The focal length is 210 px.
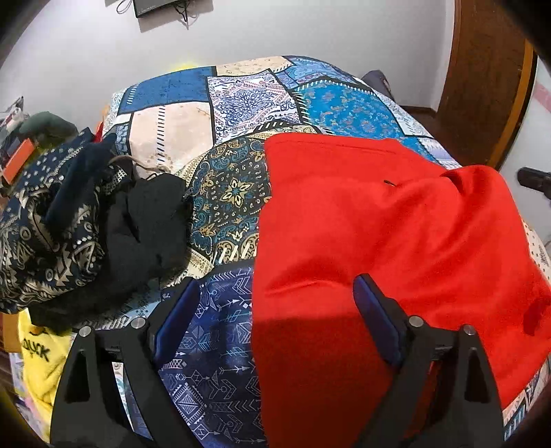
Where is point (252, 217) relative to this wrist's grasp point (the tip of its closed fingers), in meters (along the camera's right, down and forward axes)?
(-0.020, -0.039, 0.059)

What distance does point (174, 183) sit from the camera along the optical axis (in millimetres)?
218

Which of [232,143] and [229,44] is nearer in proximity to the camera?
[232,143]

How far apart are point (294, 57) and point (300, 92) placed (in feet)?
0.83

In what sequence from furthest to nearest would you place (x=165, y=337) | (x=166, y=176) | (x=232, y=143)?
1. (x=232, y=143)
2. (x=166, y=176)
3. (x=165, y=337)

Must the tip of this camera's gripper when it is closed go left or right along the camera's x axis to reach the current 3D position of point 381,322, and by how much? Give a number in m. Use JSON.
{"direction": "right", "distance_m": 0.045}

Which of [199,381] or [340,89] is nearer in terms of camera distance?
[199,381]

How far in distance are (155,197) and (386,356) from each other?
0.24m

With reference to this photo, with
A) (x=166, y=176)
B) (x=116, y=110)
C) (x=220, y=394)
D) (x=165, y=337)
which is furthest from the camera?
(x=116, y=110)

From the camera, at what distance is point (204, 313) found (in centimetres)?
15.6

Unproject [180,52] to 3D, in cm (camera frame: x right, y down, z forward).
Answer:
(-51.2, -91.8, 77.7)

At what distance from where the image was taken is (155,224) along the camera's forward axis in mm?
188

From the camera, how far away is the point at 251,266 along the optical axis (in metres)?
0.16

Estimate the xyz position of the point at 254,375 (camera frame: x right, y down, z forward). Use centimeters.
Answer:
(-1.3, 9.7, 10.7)

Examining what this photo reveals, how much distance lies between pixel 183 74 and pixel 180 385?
0.59 metres

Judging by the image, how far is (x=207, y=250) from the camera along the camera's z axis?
18.9cm

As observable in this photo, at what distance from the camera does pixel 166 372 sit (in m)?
0.12

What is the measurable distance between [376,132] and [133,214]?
1.343ft

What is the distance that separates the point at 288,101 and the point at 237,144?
15.2 centimetres

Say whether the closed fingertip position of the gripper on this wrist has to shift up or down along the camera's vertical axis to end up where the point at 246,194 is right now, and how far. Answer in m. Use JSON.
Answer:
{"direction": "up", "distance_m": 0.063}

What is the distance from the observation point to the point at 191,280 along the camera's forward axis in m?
0.10

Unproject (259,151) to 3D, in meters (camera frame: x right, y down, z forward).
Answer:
(-0.018, -0.082, 0.234)

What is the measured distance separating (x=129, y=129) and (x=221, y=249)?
322 millimetres

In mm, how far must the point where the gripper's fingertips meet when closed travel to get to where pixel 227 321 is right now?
51

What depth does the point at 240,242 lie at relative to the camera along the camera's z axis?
176 mm

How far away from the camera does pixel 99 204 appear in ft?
0.55

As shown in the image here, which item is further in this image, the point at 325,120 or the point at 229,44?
the point at 229,44
